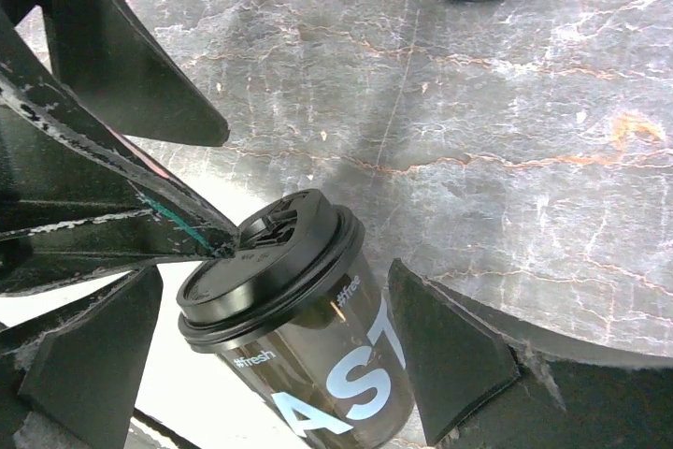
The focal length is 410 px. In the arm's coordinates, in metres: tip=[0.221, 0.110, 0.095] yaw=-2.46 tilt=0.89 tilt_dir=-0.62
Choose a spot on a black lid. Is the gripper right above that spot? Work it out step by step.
Black lid: at (301, 233)
Spot straight below the gripper: (274, 271)
Gap right in the image ≈ 0.010 m
Gap up in the image ≈ 0.014 m
Image right, in the arm's axes = (cos(yaw), sin(yaw)) = (cos(-2.46), sin(-2.46)) = (-0.777, -0.630)
Image up, in the arm's axes = (-sin(yaw), cos(yaw)) = (0.630, -0.777)
Move = gap right × image right + gap up × image up = 0.010 × (-0.777, -0.630) + 0.014 × (0.630, -0.777) = (0.001, -0.017) m
Goal = tip + move = (0.221, 0.110) + (0.001, -0.017) = (0.222, 0.093) m
Distance to move = √(0.001² + (-0.017)²) = 0.017 m
Lined up (within 0.02 m)? 0.017 < 0.02, so yes
